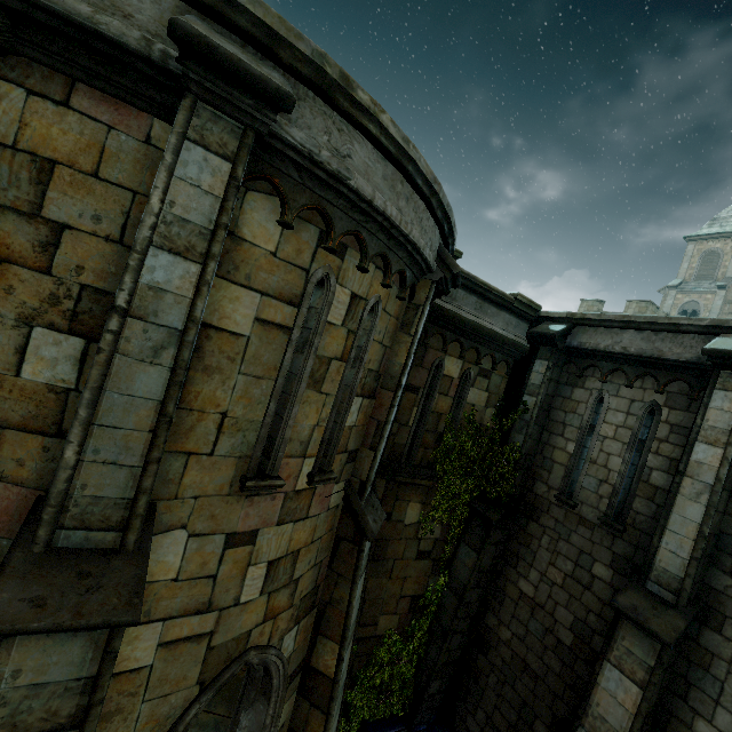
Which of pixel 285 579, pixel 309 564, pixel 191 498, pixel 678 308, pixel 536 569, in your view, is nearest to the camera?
pixel 191 498

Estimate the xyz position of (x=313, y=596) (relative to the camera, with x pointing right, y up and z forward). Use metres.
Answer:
(-0.82, -3.64, 5.77)

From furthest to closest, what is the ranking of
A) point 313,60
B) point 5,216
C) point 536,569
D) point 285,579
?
point 536,569, point 285,579, point 313,60, point 5,216

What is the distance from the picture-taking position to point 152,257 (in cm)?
295

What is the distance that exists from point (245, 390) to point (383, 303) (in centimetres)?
232

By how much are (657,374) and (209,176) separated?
8377 millimetres

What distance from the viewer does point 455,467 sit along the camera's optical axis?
8.77 meters

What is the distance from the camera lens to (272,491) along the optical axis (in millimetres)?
4391

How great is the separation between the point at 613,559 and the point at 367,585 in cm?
495

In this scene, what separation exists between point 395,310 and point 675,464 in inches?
232

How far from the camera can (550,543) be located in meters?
8.05

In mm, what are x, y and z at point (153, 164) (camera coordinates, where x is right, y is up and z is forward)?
(-1807, 1719, 3117)

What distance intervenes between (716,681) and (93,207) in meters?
10.0

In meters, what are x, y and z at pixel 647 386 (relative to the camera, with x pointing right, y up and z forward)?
(5.65, -0.40, 7.34)

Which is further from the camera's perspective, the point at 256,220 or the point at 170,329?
the point at 256,220

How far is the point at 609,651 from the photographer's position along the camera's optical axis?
6.10 meters

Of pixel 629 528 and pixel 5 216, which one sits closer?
pixel 5 216

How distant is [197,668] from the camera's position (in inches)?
160

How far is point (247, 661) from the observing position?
4570mm

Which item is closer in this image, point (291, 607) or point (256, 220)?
point (256, 220)

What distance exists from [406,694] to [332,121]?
11209mm

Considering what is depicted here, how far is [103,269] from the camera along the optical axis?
3.08 meters

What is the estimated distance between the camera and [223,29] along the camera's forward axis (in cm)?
297
